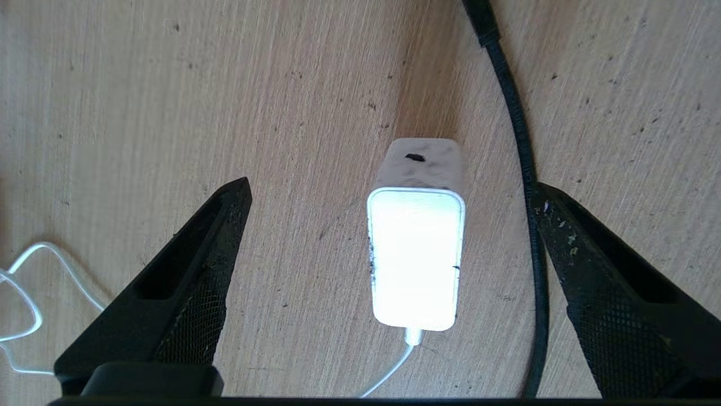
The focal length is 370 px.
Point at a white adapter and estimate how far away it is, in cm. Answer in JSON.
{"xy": [417, 206], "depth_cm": 10.2}
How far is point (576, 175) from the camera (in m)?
0.146
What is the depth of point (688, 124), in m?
0.135
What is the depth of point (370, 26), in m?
0.152
